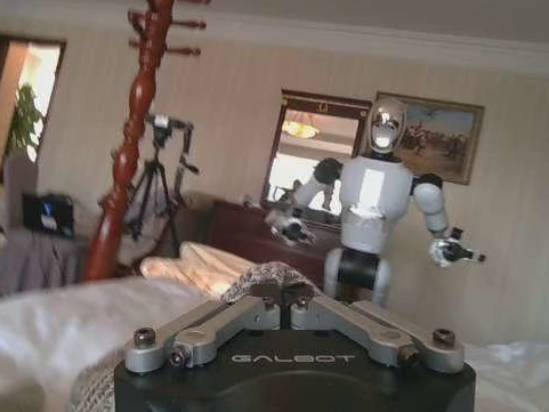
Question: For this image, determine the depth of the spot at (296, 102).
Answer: The spot at (296, 102) sits about 369.2cm away.

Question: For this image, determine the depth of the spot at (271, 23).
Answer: The spot at (271, 23) sits about 383.3cm away.

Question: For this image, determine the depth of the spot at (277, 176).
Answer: The spot at (277, 176) sits about 369.0cm away.

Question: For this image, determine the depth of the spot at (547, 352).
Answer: The spot at (547, 352) sits about 134.1cm away.

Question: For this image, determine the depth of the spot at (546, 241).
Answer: The spot at (546, 241) sits about 324.9cm away.

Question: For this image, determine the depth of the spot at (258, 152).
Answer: The spot at (258, 152) sits about 378.8cm away.

